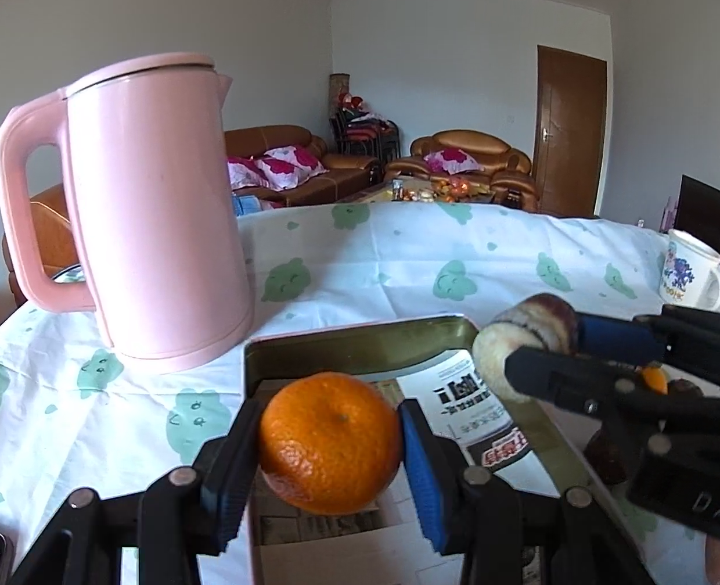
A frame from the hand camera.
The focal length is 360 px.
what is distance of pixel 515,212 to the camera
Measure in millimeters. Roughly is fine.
433 mm
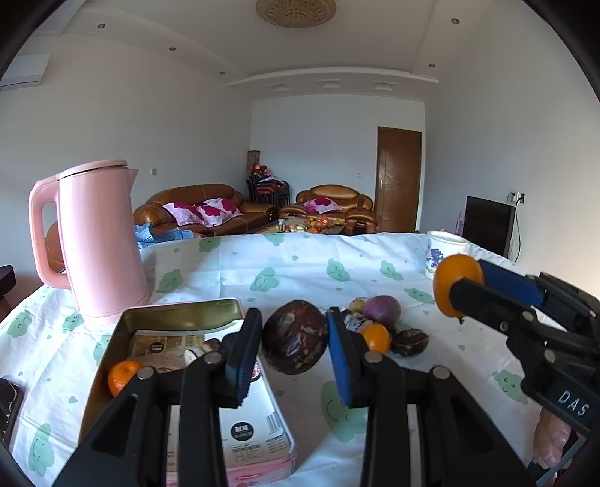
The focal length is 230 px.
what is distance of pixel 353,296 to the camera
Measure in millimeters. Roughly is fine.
366 mm
